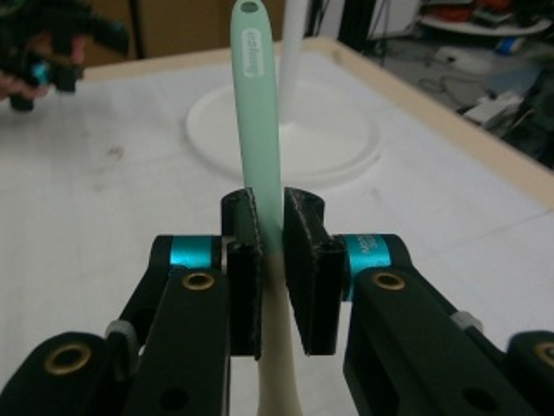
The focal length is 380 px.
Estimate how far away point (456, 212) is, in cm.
32.0
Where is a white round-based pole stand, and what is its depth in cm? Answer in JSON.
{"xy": [328, 137], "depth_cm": 38.4}
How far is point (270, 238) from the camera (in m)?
0.097
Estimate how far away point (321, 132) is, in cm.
39.2
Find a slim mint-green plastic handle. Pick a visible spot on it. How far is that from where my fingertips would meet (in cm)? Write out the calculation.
Where the fingertips would meet: at (259, 229), depth ≈ 11.2 cm
Slim mint-green plastic handle: at (251, 45), depth ≈ 12.3 cm
Forward = object depth − fingertip depth = 12.3 − 11.2 = 1.1 cm
Right of the fingertips ≈ -0.2 cm
Down from the fingertips ≈ -5.9 cm
Distance = √(forward² + right² + down²) = √(1.1² + (-0.2)² + (-5.9)²) = 6.0 cm
